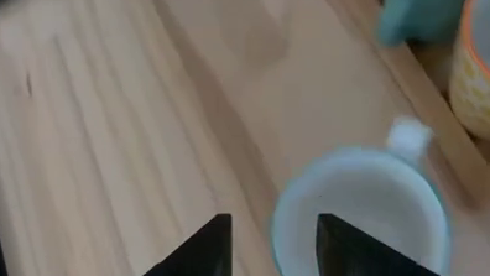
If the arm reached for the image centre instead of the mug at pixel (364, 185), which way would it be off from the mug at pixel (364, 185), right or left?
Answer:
left
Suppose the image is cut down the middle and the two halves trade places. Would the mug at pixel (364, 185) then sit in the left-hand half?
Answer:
yes
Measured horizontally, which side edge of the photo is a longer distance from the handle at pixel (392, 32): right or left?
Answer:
left
